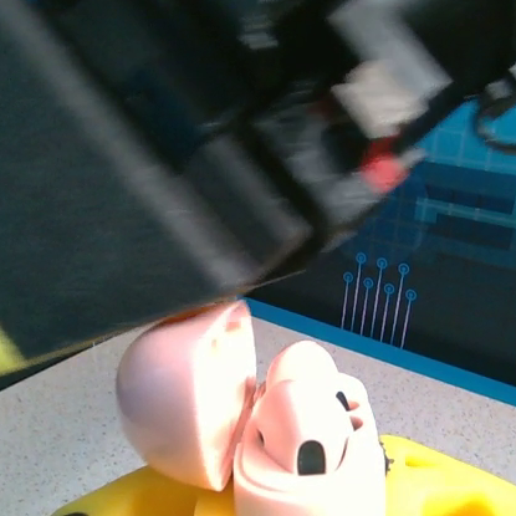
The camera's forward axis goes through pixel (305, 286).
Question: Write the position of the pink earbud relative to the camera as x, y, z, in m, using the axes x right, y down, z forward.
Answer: (0.000, 0.015, 0.061)

